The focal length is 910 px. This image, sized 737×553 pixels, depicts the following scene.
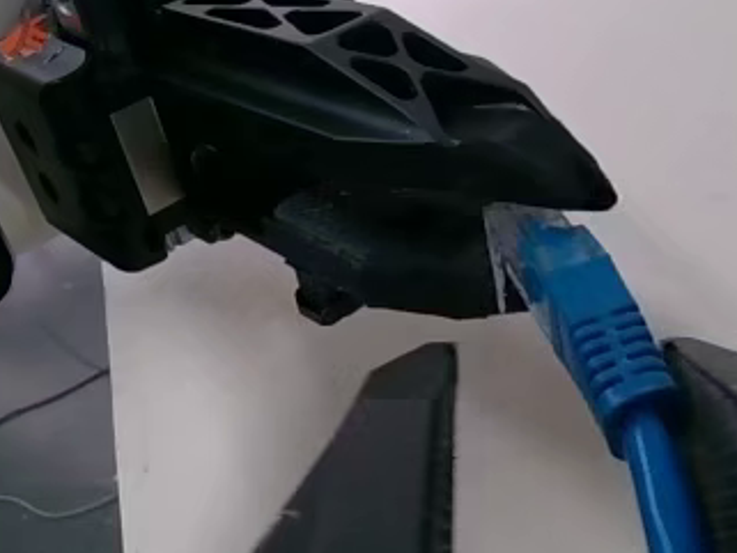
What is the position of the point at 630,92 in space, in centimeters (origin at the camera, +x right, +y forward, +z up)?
(7.1, 24.2, 5.0)

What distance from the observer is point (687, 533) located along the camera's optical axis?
72 millimetres

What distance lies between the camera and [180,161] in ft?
0.510

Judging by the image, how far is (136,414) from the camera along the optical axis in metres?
0.261

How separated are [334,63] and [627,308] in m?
0.051

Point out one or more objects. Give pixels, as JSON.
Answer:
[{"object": "blue ethernet cable", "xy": [662, 542]}]

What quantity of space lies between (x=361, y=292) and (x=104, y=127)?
4.9cm

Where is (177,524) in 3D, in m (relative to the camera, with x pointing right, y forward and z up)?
(-0.046, 0.226, -0.061)

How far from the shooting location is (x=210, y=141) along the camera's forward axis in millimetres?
145

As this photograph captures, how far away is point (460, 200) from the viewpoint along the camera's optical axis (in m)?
0.118

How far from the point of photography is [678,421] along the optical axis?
8.3 centimetres

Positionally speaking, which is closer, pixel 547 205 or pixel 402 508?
pixel 402 508

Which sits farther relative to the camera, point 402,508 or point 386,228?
point 386,228

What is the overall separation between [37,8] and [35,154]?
0.033 meters

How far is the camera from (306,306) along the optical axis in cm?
18.3

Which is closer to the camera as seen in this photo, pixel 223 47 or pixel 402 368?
pixel 402 368

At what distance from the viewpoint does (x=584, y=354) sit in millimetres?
90

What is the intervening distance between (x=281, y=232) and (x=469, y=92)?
4.2 cm
